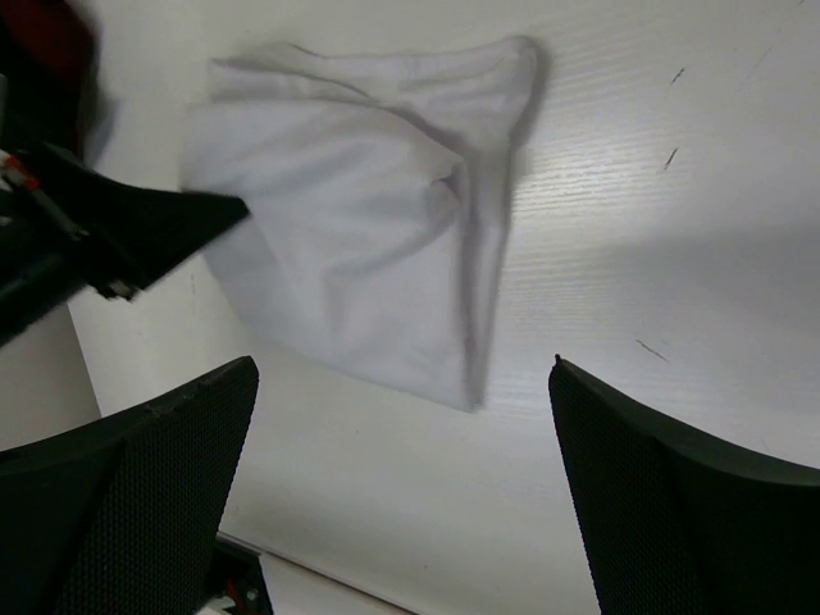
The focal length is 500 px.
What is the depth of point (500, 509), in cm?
34.5
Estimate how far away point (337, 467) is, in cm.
43.5
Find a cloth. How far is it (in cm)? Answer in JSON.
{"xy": [365, 163], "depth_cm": 30.3}
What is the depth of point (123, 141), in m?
0.49
